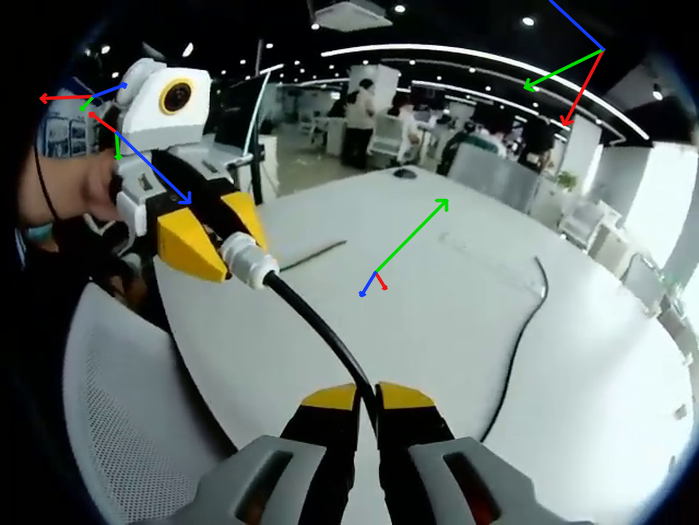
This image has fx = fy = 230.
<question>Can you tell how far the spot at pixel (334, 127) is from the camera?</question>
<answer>347.5 cm.</answer>
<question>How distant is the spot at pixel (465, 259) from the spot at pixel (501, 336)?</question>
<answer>21.5 cm.</answer>
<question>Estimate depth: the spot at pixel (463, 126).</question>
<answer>391.1 cm.</answer>
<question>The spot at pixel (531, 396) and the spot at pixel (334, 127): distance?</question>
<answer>427.9 cm.</answer>
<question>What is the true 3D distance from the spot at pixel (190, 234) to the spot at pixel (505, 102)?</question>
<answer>580.2 cm.</answer>
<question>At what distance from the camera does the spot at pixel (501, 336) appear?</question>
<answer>33.4 cm.</answer>
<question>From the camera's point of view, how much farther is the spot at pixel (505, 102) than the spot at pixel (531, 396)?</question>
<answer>299.0 cm.</answer>
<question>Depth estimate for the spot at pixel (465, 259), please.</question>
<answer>49.7 cm.</answer>
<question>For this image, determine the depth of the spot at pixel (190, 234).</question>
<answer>9.1 cm.</answer>
